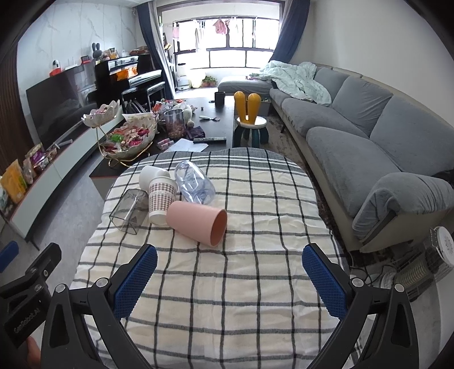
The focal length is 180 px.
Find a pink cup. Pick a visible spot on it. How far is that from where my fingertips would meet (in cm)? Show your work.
Where the fingertips would meet: pixel (231, 243), depth ≈ 12.9 cm
Pink cup: pixel (202, 223), depth ≈ 29.5 cm
Ahead = object depth - fingertip depth = 29.5 - 12.9 = 16.6 cm
Right of the fingertips ≈ -4.8 cm
Down from the fingertips ≈ 1.1 cm
Straight-line distance = √(ahead² + right² + down²) = √(16.6² + (-4.8)² + 1.1²) = 17.3 cm
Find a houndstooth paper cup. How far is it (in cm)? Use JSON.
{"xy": [163, 187], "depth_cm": 36.2}
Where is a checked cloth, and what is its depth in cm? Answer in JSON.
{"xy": [241, 303], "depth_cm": 25.2}
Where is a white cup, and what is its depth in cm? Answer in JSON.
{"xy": [150, 172], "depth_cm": 39.2}
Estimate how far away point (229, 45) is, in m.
3.20
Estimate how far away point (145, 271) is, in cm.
8.5
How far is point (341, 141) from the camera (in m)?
0.83
